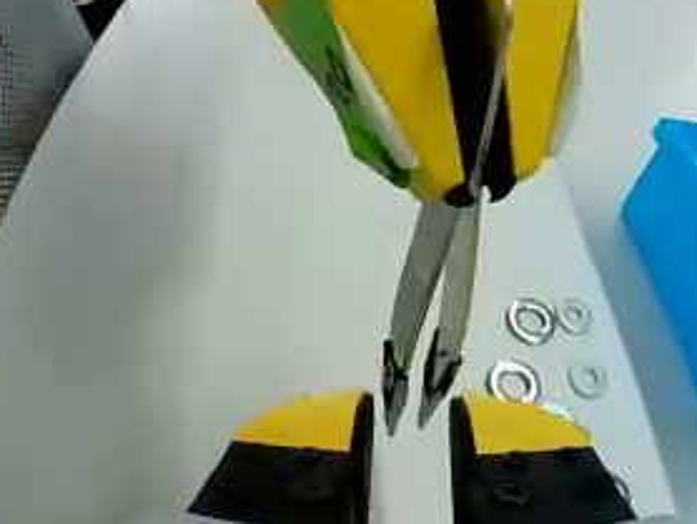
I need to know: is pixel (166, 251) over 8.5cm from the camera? Yes
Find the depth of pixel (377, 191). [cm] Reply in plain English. About 22.0cm from the camera.
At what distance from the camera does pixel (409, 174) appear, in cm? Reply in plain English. It's 6.0cm away.
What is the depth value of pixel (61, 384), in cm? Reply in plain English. It's 14.8cm away.
